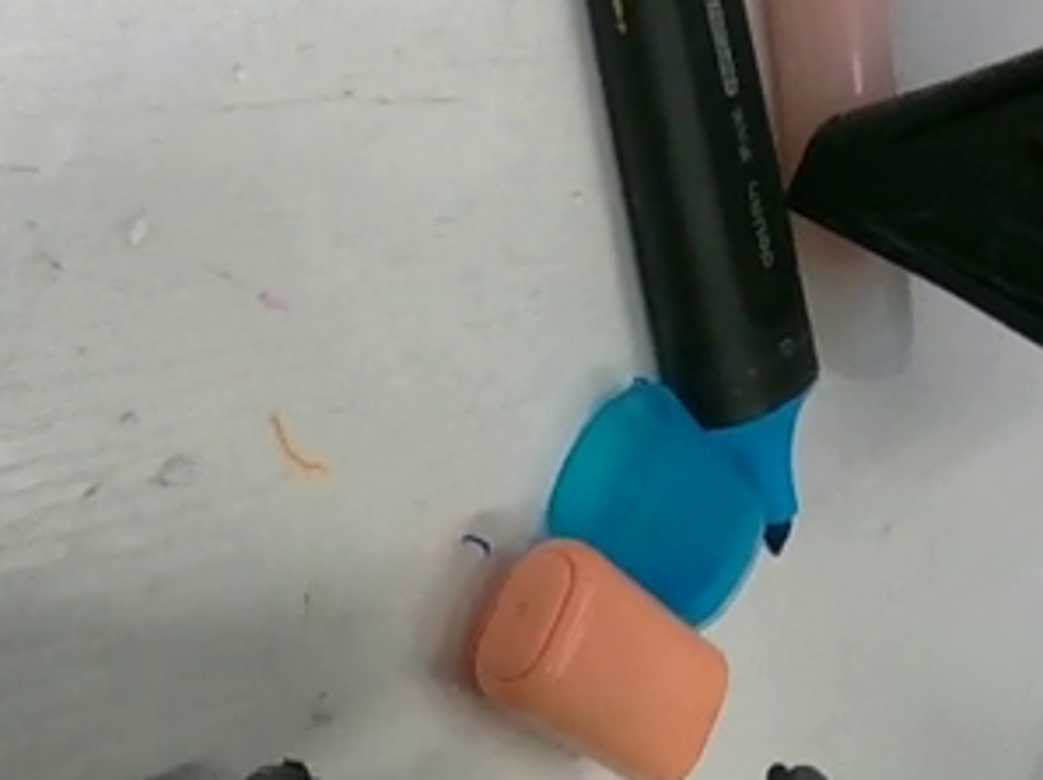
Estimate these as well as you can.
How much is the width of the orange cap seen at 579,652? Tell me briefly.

To fit around the orange cap seen at 579,652, the fingers should spread 22 mm.

